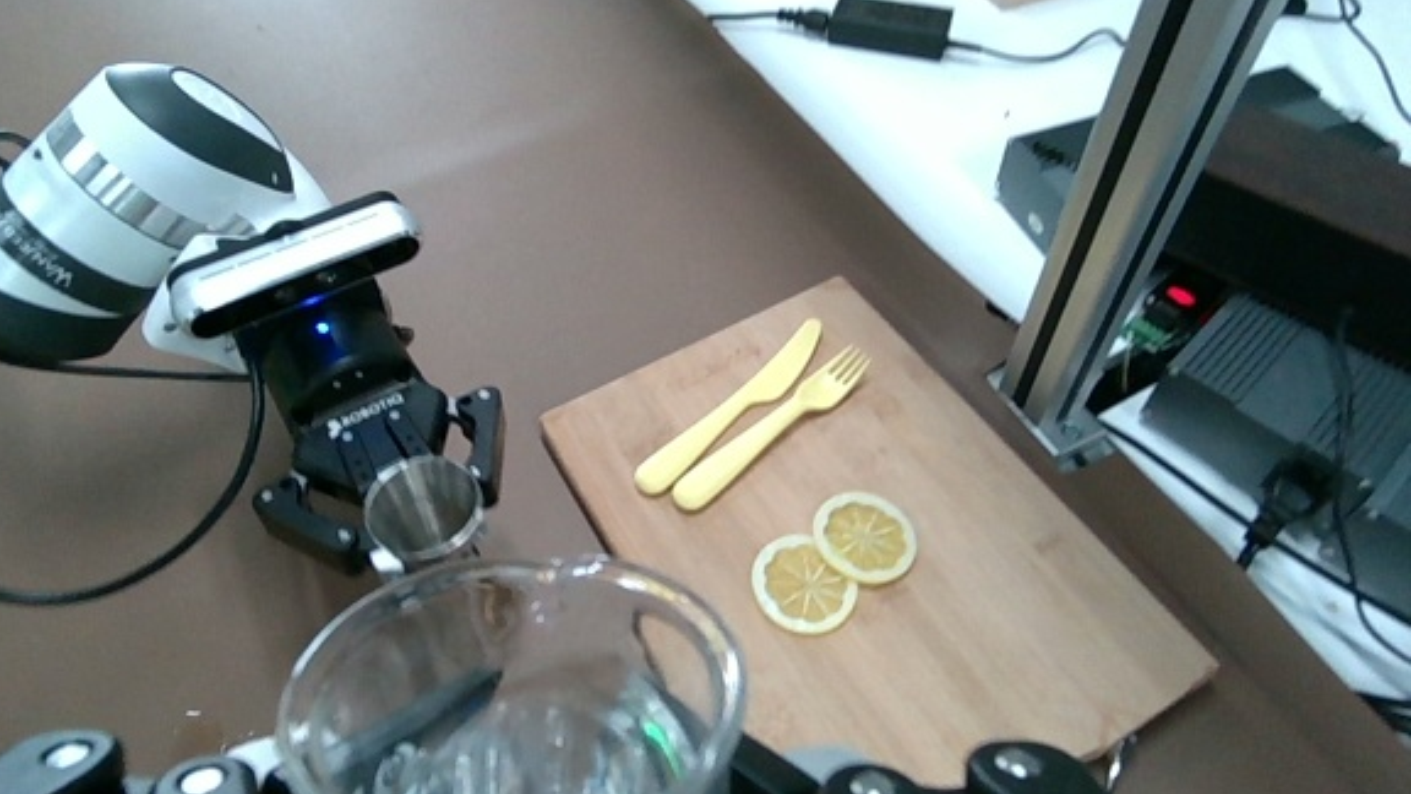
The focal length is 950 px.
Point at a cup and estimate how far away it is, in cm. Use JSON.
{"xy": [508, 741], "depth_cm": 14.3}
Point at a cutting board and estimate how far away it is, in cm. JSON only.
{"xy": [998, 633], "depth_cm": 50.2}
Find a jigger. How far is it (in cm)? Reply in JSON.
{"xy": [429, 513], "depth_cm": 41.2}
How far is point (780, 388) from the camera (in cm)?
60.5
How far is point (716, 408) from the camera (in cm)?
60.6
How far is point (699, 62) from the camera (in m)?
0.88
